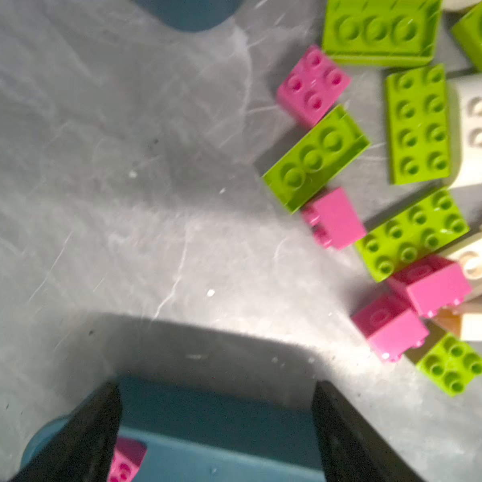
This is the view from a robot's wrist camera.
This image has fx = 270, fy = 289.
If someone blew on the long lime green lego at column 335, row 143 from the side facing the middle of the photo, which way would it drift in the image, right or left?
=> right
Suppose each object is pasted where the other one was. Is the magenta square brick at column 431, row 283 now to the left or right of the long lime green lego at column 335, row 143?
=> left
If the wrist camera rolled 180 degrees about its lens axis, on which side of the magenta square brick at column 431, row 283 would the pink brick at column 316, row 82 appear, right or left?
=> right
